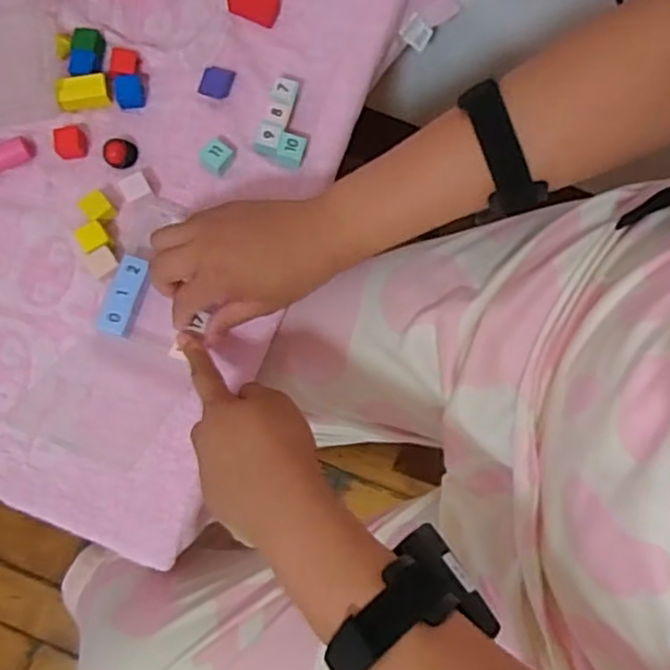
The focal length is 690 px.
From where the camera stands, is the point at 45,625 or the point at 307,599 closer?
the point at 307,599

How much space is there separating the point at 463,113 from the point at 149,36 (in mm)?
334

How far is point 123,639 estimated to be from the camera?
0.526m

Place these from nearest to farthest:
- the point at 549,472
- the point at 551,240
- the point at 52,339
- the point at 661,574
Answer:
the point at 661,574 → the point at 549,472 → the point at 551,240 → the point at 52,339

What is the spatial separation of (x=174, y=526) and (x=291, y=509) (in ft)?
0.609

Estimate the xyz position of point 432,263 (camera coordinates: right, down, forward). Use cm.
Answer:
(7.4, -5.5, 52.6)

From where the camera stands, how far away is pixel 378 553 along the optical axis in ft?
1.203

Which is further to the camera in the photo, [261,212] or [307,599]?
[261,212]

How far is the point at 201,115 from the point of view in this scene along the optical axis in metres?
0.580

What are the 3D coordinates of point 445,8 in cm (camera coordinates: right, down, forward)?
(10.7, -31.8, 65.8)

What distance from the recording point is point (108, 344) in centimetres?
54.9

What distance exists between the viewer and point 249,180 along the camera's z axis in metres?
0.573

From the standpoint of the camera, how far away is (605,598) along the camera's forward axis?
0.376 metres

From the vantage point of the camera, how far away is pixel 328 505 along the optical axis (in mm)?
382

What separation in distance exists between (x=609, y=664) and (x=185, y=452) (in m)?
0.315

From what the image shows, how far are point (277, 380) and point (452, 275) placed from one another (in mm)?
167

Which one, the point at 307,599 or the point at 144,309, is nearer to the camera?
the point at 307,599

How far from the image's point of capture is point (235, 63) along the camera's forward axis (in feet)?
1.935

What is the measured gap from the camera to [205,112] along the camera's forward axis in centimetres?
58.0

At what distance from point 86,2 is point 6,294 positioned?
27.4cm

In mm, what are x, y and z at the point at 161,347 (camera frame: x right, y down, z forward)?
(-139, 9, 548)

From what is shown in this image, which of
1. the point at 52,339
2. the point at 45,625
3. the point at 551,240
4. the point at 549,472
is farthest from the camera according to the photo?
the point at 45,625

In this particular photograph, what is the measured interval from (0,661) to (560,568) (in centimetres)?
94.0
